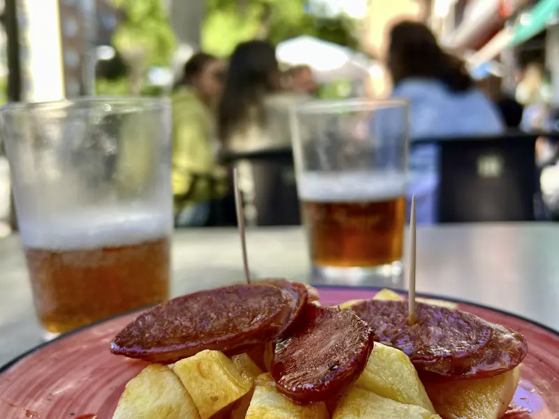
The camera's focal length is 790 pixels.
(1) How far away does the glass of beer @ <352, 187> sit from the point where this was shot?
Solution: 420 mm
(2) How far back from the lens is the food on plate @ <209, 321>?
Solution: 263 mm
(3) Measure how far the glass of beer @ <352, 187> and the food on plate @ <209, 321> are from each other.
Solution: 176 mm
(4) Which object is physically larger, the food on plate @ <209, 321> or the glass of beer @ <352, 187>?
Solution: the glass of beer
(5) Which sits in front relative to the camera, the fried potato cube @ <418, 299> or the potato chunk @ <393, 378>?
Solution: the potato chunk
